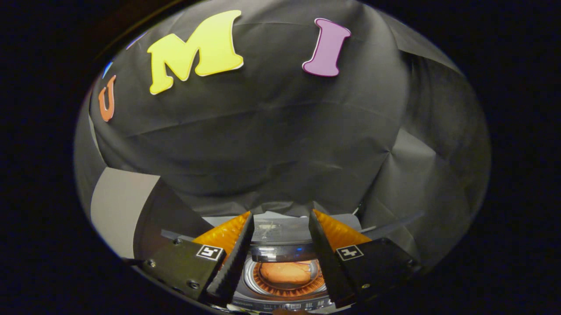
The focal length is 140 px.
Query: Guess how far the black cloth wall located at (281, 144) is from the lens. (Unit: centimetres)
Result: 50.7 cm
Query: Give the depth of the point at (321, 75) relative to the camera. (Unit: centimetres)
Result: 33.5 cm
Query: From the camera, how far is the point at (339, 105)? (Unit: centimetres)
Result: 40.5 cm
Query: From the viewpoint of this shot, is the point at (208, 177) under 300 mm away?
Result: nope
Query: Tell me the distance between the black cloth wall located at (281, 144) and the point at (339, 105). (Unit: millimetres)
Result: 257 mm
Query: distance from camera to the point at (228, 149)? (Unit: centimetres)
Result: 49.5 cm
